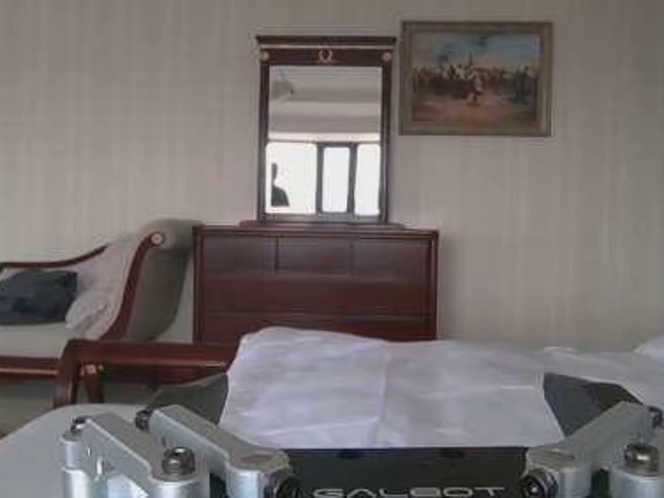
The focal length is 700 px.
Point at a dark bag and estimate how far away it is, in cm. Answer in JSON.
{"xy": [27, 298], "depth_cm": 323.0}
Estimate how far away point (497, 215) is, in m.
3.713
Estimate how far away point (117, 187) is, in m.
3.772
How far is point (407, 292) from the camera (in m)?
3.254
